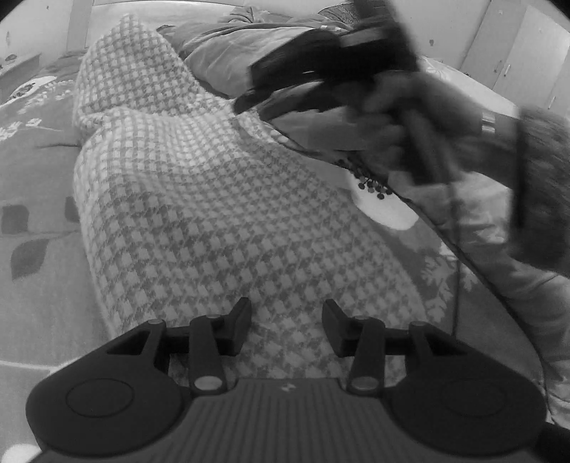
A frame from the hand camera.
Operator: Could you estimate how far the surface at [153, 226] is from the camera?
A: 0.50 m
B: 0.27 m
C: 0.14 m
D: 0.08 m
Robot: C
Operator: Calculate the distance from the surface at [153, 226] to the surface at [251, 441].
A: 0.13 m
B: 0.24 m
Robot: A
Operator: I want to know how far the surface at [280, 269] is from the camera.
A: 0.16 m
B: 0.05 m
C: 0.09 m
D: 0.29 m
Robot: A
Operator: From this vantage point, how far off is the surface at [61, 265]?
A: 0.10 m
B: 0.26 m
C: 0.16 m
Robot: C
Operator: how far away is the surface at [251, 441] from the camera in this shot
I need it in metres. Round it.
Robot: 0.04 m
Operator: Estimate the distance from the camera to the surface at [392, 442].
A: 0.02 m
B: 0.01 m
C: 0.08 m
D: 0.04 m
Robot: D
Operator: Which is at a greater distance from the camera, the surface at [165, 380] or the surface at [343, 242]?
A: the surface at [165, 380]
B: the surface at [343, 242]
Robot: B
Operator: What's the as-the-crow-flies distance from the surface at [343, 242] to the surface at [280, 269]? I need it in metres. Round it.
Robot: 0.05 m
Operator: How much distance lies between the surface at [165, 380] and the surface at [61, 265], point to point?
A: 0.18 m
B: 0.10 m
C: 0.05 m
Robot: A
